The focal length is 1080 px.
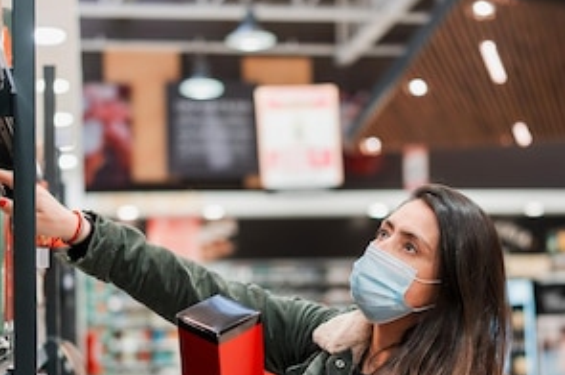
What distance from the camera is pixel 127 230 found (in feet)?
7.13

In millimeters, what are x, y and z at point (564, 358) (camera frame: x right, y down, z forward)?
(2684, 1632, 10179)

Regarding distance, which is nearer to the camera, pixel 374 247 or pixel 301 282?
pixel 374 247

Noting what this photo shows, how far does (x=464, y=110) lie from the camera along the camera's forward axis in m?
12.0

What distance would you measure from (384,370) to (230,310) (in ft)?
1.20

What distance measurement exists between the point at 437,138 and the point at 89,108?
5.69m

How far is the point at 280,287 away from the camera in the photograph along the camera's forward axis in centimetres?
1908

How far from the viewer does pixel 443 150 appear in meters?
18.1

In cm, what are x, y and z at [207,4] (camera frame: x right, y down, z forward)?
(-102, -250, 1510)

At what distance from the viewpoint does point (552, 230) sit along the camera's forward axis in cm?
1902

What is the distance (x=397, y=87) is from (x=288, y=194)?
7406 mm

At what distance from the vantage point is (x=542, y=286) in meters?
10.4

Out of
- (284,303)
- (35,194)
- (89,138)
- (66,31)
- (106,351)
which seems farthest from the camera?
(89,138)

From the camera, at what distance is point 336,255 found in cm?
1911

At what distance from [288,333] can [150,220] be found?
16.1 metres

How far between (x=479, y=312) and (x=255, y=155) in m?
13.7

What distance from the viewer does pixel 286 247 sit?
19024mm

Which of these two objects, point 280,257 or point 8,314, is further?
point 280,257

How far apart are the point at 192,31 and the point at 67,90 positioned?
34.8 ft

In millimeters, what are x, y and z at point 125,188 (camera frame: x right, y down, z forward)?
(-2425, 21, 16862)

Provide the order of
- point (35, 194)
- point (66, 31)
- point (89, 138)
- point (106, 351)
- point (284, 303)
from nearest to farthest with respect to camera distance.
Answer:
1. point (35, 194)
2. point (284, 303)
3. point (66, 31)
4. point (106, 351)
5. point (89, 138)

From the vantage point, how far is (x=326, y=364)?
203cm

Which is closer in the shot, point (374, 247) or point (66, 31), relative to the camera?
point (374, 247)
